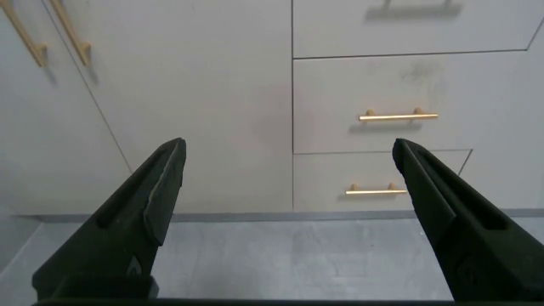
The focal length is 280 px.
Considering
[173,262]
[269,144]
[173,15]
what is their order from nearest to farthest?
1. [173,15]
2. [269,144]
3. [173,262]

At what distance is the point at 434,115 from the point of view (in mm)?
500

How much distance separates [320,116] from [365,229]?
1.349ft

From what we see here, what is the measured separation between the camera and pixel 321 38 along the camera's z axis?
0.443 metres

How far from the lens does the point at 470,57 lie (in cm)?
46.0

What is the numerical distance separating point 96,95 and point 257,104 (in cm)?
31.2

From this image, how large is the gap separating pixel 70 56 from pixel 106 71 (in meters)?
0.064

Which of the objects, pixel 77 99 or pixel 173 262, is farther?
pixel 173 262

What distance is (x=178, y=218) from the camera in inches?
33.66

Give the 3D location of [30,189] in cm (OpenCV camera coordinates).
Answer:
(-62.2, 9.2, 70.8)

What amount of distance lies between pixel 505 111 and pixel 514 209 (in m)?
0.408

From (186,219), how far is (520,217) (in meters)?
0.990

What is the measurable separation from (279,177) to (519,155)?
529mm

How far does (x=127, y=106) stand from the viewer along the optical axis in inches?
21.34

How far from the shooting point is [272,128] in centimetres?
55.7

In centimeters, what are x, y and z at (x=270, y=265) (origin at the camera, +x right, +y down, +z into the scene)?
(-0.2, 29.9, 73.5)

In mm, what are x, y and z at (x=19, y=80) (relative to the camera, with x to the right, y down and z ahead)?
(-471, -137, 513)

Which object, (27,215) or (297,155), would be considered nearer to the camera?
(297,155)

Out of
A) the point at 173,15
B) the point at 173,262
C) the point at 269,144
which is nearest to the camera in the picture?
the point at 173,15

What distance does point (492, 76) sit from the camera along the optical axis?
0.483 meters

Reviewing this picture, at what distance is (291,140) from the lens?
1.884 feet

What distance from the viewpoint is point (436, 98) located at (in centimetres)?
50.9

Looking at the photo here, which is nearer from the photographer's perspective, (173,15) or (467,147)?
(173,15)
